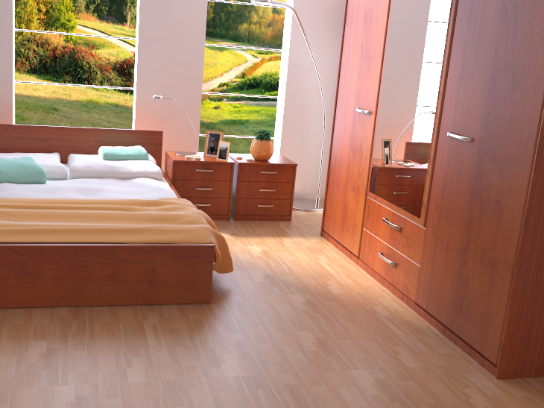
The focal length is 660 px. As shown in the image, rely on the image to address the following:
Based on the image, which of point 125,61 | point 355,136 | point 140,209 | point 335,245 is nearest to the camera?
point 140,209

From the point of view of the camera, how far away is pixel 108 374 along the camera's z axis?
2.43 m

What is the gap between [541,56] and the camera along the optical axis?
8.17 feet

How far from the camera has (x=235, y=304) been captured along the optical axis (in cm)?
321

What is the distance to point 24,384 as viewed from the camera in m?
2.31

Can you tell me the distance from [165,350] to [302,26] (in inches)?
132

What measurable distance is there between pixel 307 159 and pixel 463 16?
2676 millimetres

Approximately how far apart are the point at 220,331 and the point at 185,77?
2716 mm

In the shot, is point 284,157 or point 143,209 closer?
point 143,209

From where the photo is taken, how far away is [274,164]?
471cm

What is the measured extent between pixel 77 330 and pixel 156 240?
1.83ft

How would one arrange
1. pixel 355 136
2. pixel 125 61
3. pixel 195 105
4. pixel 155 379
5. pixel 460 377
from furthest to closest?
pixel 125 61 → pixel 195 105 → pixel 355 136 → pixel 460 377 → pixel 155 379

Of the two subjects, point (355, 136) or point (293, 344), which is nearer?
point (293, 344)

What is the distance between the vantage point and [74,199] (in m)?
3.54

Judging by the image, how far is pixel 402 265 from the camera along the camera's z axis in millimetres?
3481

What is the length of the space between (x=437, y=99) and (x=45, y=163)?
251cm

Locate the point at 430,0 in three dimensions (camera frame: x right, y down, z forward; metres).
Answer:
(0.77, -0.99, 3.23)

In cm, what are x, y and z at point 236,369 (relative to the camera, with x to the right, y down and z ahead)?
(-14, 64, 257)

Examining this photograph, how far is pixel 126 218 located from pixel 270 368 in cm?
116

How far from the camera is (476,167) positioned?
9.40 feet

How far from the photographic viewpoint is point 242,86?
23.5ft

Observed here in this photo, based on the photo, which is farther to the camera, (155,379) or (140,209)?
(140,209)

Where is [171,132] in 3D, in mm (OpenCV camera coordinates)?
(-794, -562, 5159)
